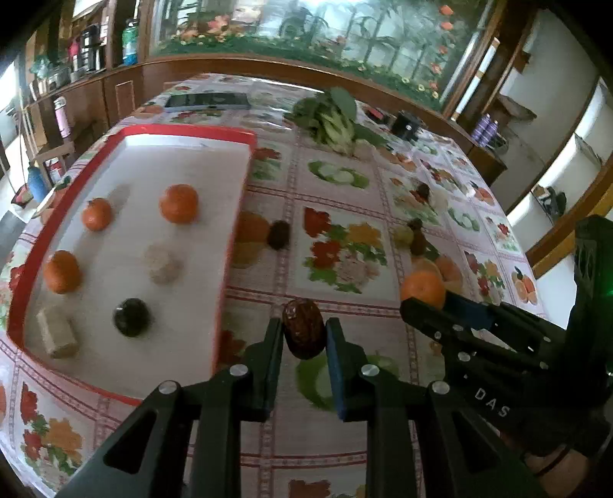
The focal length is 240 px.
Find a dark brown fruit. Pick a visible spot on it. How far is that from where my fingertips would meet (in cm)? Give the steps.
Where the fingertips would meet: pixel (302, 325), depth ≈ 13.1 cm
Dark brown fruit: pixel (303, 322), depth ≈ 11.3 cm
Ahead = object depth − fingertip depth = 11.3 − 13.1 = -1.8 cm
Right of the fingertips ≈ 0.0 cm
Down from the fingertips ≈ -0.6 cm
Distance = √(ahead² + right² + down²) = √((-1.8)² + 0.0² + (-0.6)²) = 1.9 cm
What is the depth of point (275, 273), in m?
0.19
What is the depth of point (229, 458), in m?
0.04
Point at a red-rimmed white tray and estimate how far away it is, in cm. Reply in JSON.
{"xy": [143, 159], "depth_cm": 22.3}
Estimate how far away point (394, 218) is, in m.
0.27
